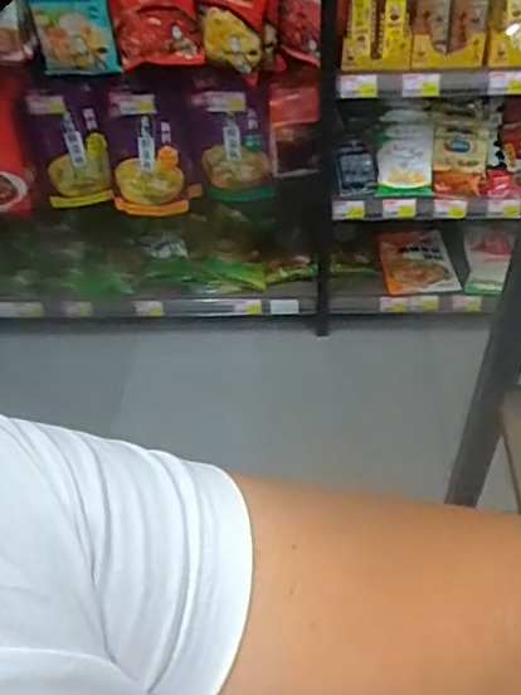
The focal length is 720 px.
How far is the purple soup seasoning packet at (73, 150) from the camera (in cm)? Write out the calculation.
Edge pixels: (51, 78), (83, 206)
True span ≈ 26.1 cm
Span in the image = √((83 - 51)² + (206 - 78)²) = 132 px
Distance from the camera = focal length · true span / span in the image = 720 · 26.1 / 132 = 142.4 cm
